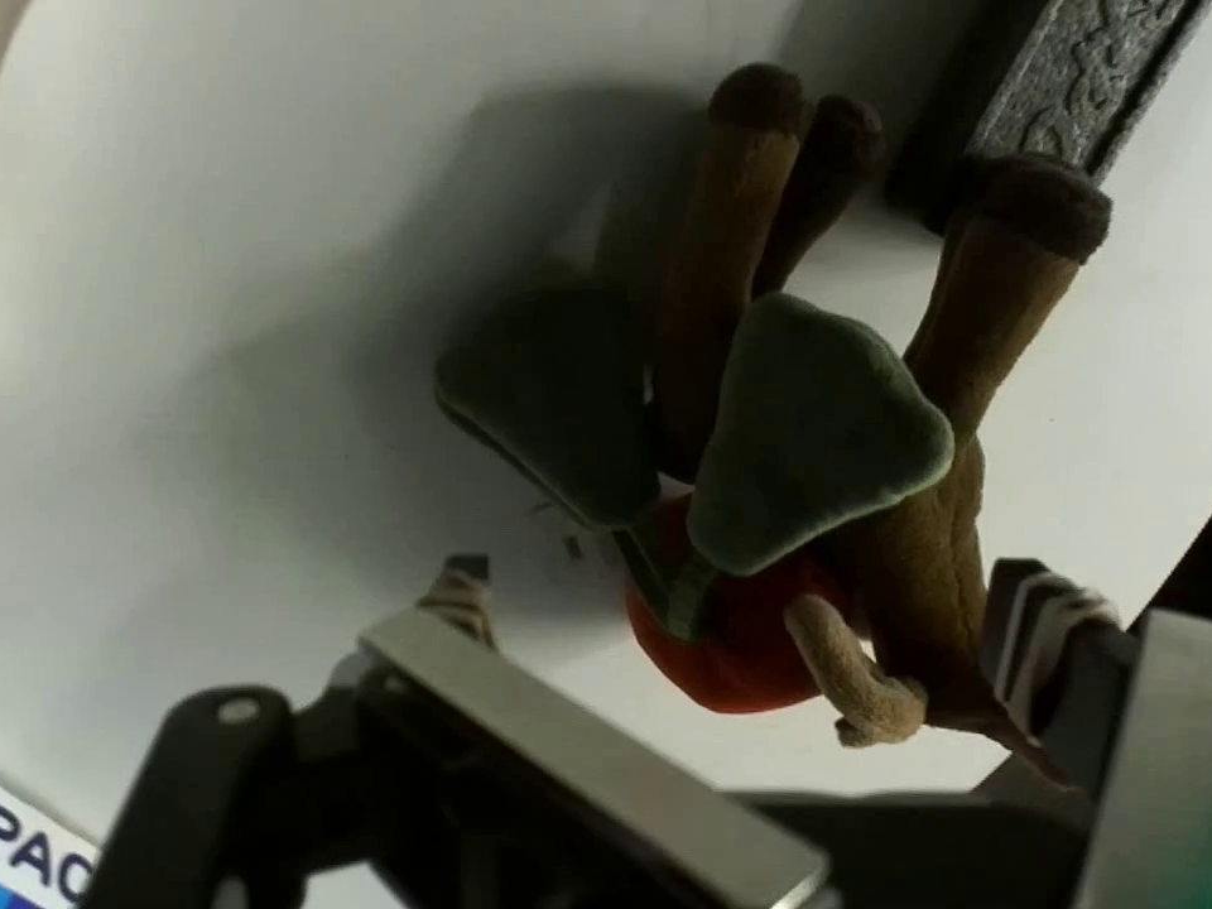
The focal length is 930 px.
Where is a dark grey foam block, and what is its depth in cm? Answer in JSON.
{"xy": [1063, 61], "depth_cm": 26.4}
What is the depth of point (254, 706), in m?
0.103
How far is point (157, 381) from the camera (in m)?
0.302
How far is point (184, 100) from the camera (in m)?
0.266
